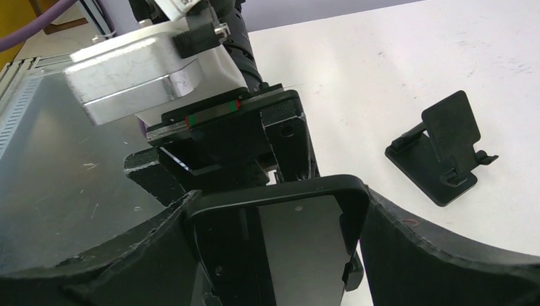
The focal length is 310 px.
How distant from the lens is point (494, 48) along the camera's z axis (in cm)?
57.1

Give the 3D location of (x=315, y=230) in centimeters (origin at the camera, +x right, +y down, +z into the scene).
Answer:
(1.8, 3.0, 12.2)

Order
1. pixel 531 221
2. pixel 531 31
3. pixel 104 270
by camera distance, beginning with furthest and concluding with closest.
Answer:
pixel 531 31
pixel 531 221
pixel 104 270

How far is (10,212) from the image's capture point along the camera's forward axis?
1.643ft

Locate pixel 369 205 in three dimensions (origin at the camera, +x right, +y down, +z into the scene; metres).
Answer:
(0.041, 0.022, 0.126)

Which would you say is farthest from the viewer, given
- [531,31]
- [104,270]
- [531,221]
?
[531,31]

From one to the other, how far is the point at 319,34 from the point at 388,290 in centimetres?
64.2

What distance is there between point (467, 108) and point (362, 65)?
26.1cm

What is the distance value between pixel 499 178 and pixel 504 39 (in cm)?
33.4

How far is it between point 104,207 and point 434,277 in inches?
19.66

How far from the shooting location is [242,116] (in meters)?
0.166

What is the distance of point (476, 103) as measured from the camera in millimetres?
499

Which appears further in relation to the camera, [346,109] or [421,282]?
[346,109]

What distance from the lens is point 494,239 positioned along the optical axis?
36.7cm

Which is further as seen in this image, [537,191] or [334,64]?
[334,64]

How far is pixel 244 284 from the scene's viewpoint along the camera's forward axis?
0.446 feet

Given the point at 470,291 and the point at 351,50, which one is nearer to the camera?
the point at 470,291

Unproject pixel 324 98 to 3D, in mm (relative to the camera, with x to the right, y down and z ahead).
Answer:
(97, -96, 552)

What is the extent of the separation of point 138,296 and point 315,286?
0.316 ft

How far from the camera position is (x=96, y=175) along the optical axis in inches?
20.58

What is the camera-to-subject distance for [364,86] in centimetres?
55.6

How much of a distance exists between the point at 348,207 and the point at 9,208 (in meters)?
0.592

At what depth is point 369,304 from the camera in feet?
1.133
